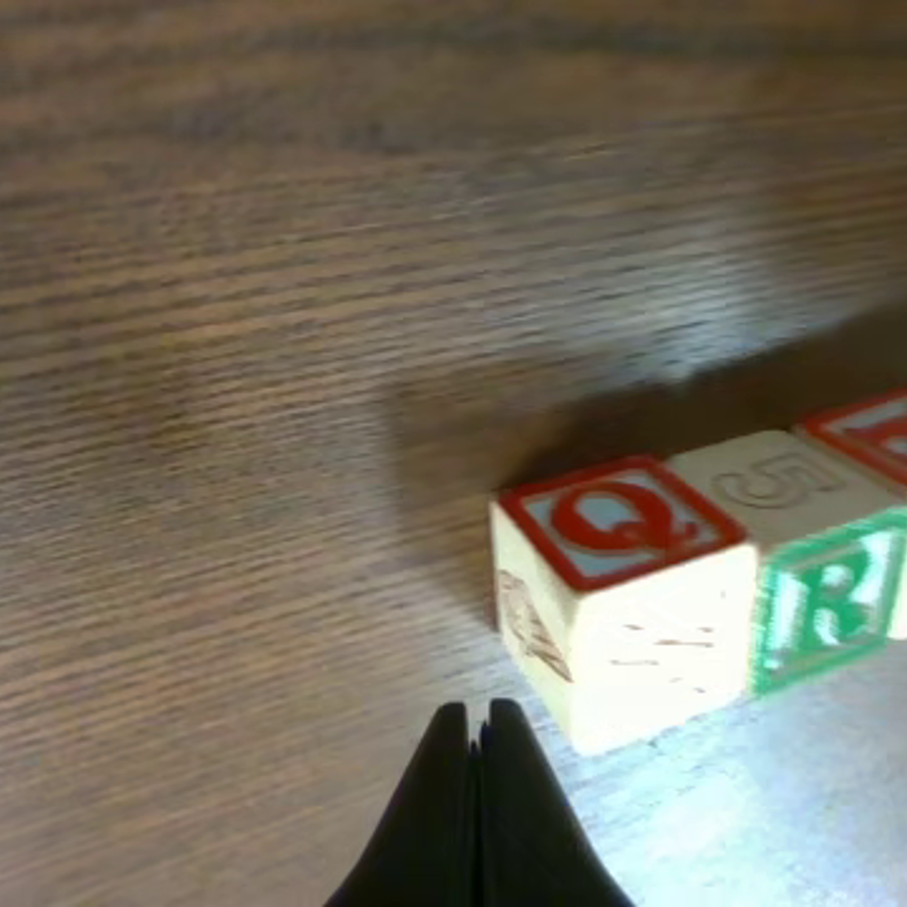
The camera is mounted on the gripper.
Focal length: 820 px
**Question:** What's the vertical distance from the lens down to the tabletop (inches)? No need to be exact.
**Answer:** 4 in.

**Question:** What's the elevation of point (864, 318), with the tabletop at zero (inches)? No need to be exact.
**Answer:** 0 in.

